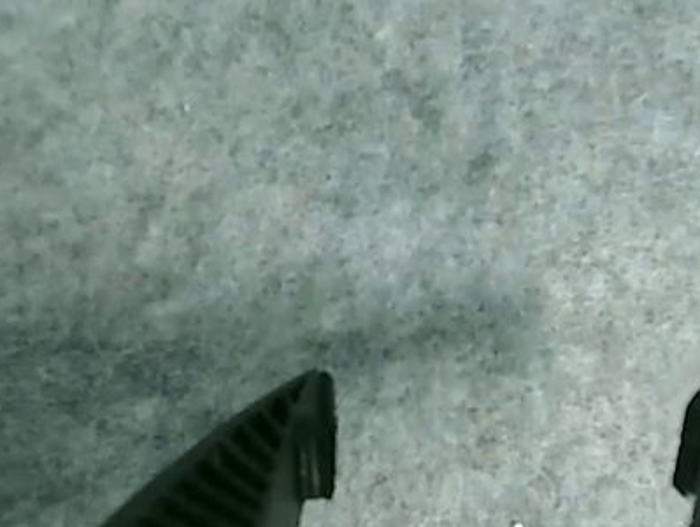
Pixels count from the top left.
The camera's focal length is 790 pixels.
> What's the spatial distance between the spot at pixel (637,269) and the spot at pixel (634,176)? Measure in cm. Leave out the unit.
1.9
> What's the spatial distance between the spot at pixel (521,447) and the spot at pixel (95,223)? Measure in cm. Leave out the unit.
9.1
> What's the spatial distance between the spot at pixel (420,86) and the spot at pixel (479,18)? Measure in cm. Leave out the unit.
1.9
